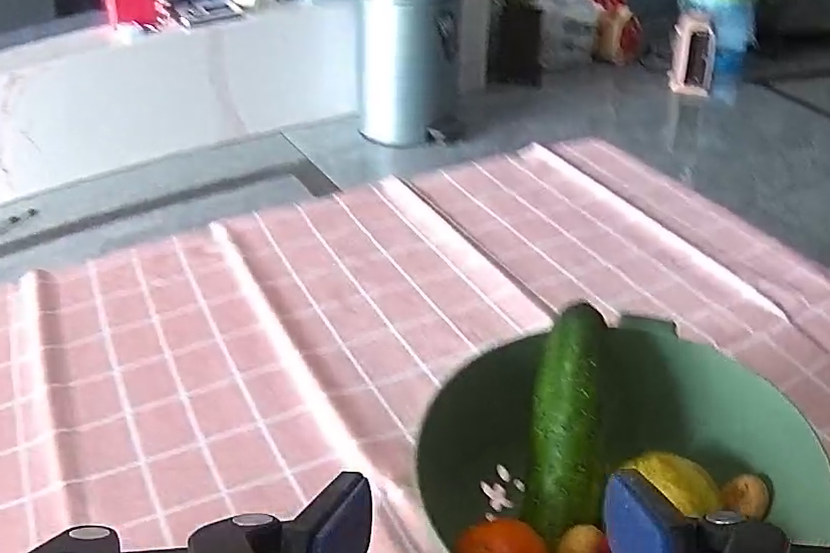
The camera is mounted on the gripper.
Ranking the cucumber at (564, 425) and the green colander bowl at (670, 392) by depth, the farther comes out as the green colander bowl.
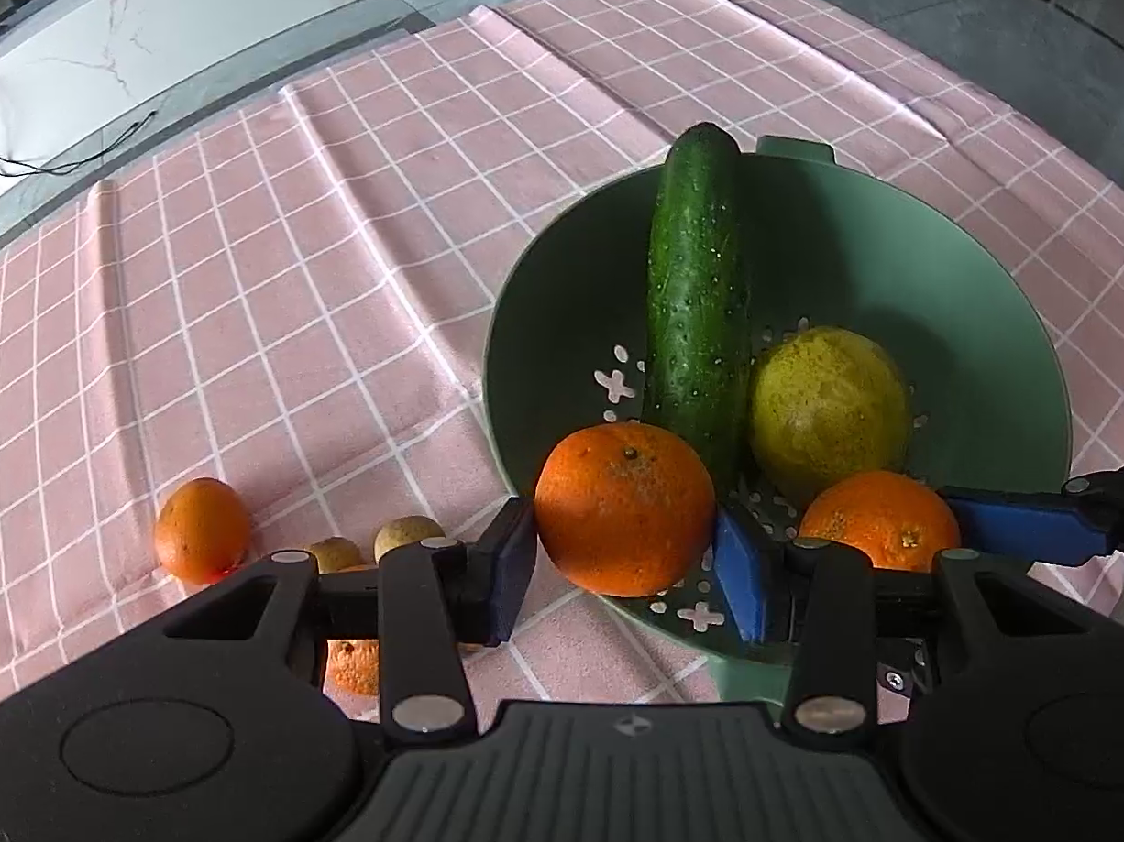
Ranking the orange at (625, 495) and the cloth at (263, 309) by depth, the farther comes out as the cloth.
